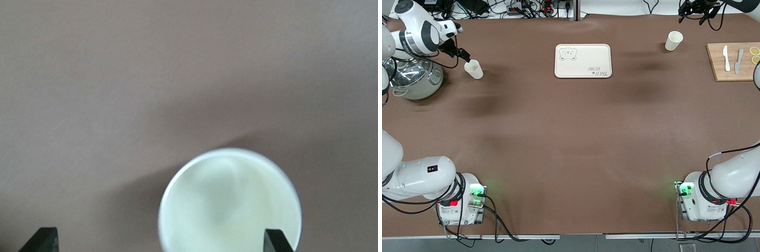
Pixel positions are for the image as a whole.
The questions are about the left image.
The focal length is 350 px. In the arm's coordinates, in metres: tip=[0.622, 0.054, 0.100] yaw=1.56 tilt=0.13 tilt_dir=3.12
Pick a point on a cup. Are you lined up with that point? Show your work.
Cup: at (229, 221)
Going straight down, the gripper lands at: (170, 202)
Offset right in the image ≈ 0.046 m
Offset up in the image ≈ -0.016 m
Image right, in the arm's axes = (cos(yaw), sin(yaw)) = (cos(1.56), sin(1.56)) = (0.011, 1.000)
Image up, in the arm's axes = (-sin(yaw), cos(yaw)) = (-1.000, 0.011)
Move = offset right · image right + offset up · image up = 0.046 · (0.011, 1.000) + (-0.016) · (-1.000, 0.011) = (0.017, 0.046) m
Goal = tip + move = (0.622, 0.054) + (0.017, 0.046) = (0.639, 0.100) m
Length of the move = √(0.017² + 0.046²) = 0.049 m
Lined up (within 0.02 m)? 0.049 ≥ 0.02, so no
